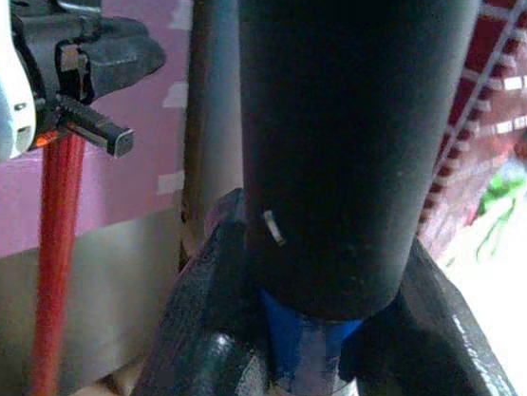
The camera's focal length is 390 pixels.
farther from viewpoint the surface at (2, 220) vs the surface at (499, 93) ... surface at (2, 220)
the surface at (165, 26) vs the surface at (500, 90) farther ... surface at (165, 26)
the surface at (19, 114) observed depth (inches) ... 5.7
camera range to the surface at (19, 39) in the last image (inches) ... 5.6
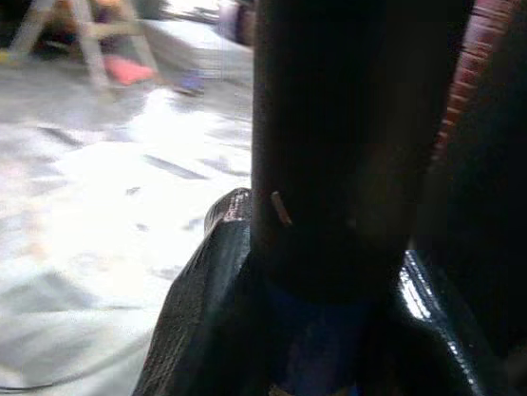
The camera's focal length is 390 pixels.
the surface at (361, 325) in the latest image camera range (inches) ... 2.5
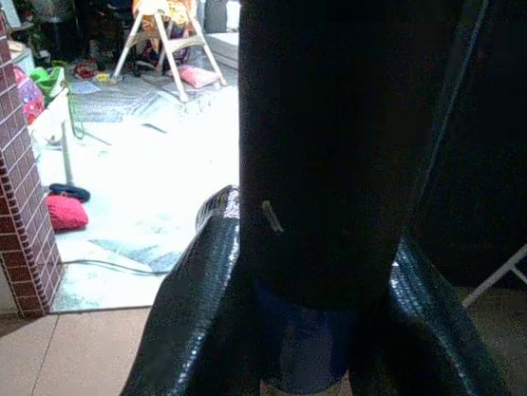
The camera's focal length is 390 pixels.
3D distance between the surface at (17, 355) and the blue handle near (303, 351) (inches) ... 43.8
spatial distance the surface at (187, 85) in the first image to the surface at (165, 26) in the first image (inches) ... 3.2
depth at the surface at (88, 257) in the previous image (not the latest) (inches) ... 44.0
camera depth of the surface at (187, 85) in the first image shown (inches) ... 19.8
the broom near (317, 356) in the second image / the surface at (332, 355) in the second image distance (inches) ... 0.1
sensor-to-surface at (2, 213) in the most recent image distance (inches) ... 33.8
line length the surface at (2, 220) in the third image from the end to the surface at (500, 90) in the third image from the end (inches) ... 20.0
